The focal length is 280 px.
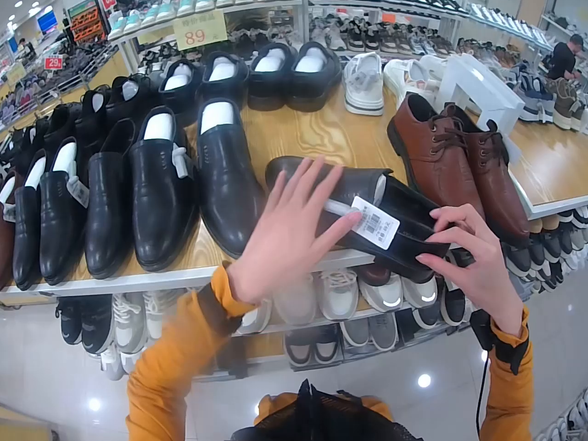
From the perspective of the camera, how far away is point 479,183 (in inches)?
14.59

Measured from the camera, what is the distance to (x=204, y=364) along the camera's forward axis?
28.5 centimetres

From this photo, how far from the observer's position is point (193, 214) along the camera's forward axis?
0.40 m

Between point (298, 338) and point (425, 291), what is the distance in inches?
19.99

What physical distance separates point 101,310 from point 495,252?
85.0 cm

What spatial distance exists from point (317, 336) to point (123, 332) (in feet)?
2.12

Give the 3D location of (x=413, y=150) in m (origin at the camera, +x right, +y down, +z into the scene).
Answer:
(0.193, -0.115, 0.420)

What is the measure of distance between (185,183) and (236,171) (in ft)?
0.29

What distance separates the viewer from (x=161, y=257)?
1.172 ft

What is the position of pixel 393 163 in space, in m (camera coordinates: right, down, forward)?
(0.173, -0.102, 0.467)

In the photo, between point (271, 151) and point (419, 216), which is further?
point (271, 151)

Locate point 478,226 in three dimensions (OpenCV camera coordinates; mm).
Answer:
(201, 4, 260)

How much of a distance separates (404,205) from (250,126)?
0.34 metres

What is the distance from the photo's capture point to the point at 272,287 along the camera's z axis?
283 millimetres

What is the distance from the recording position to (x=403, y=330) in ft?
3.62

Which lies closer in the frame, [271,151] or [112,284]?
[112,284]

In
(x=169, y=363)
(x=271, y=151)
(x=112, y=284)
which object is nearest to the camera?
(x=169, y=363)

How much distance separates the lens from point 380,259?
0.36 metres

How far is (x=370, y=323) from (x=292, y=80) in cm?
78.9

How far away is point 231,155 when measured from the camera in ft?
1.24

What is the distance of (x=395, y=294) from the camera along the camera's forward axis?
64.4 cm

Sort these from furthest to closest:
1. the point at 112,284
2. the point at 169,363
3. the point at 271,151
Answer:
1. the point at 271,151
2. the point at 112,284
3. the point at 169,363

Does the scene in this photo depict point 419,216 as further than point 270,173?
No
